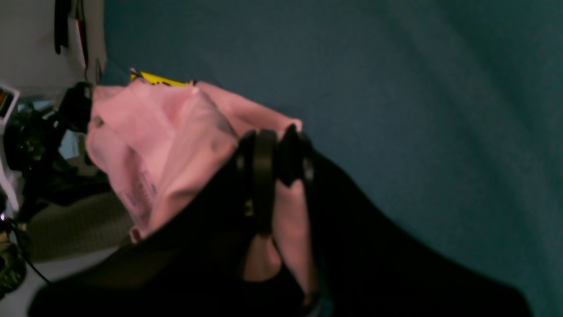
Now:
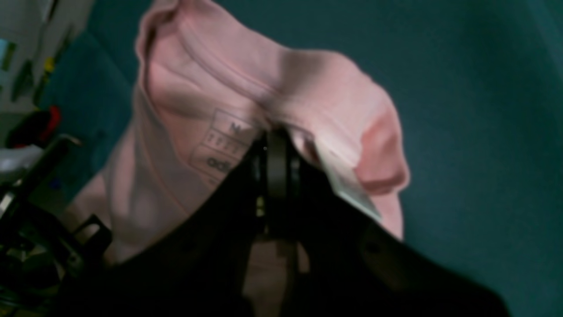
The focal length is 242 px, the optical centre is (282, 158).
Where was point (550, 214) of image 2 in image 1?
[372, 13]
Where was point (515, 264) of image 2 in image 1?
[357, 70]
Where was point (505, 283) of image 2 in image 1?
[355, 89]
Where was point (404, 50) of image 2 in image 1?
out of view
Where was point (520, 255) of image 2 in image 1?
[359, 60]
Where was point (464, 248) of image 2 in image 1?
[324, 76]
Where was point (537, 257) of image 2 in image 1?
[370, 55]
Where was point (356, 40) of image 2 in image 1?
out of view
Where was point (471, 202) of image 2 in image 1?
[321, 36]
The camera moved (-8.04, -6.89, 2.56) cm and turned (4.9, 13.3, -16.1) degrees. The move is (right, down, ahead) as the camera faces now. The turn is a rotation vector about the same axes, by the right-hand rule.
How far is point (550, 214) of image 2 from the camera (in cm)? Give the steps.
Match in image 1: (372, 13)
Lens distortion: too large to triangulate
Estimated depth ≈ 9.7 cm
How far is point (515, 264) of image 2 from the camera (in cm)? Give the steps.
Match in image 1: (357, 70)
Lens distortion: small
Without the rotation = (357, 70) rotated by (-4.9, -13.3, 16.1) degrees = (315, 111)
Disparity in x = 315 - 515 = -200 px
Pixels from centre = 315 - 282 = 33 px
Depth = (focal length * move right - pixels from centre * move ahead) / disparity = (242 * (-8.04) - 33 * 2.56) / (-200) = (-1945.68 - 84.48) / (-200) = -2030.16 / (-200) = 10.2 cm
